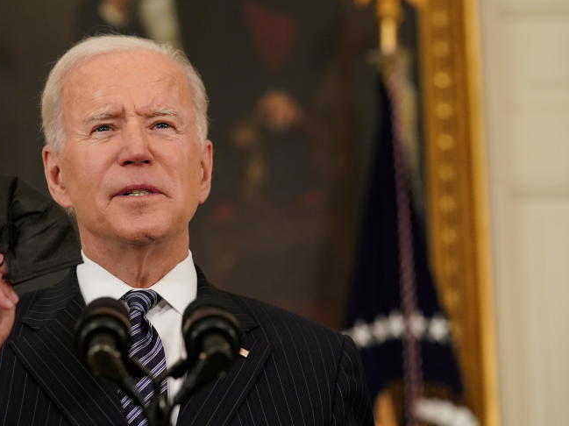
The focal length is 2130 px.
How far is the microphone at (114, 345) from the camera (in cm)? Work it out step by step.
Edge pixels: (108, 297), (141, 407)
Physical size parallel to the image plane ≈ 18.4 cm
Size in the image = √((141 - 108)² + (407 - 297)²) = 115 px
Depth = focal length × physical size / size in the image = 2130 × 18.4 / 115 = 340.8 cm
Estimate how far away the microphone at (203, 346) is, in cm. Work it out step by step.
Edge pixels: (203, 300), (183, 404)
Physical size parallel to the image plane ≈ 17.0 cm
Size in the image = √((203 - 183)² + (404 - 300)²) = 106 px
Depth = focal length × physical size / size in the image = 2130 × 17.0 / 106 = 341.6 cm
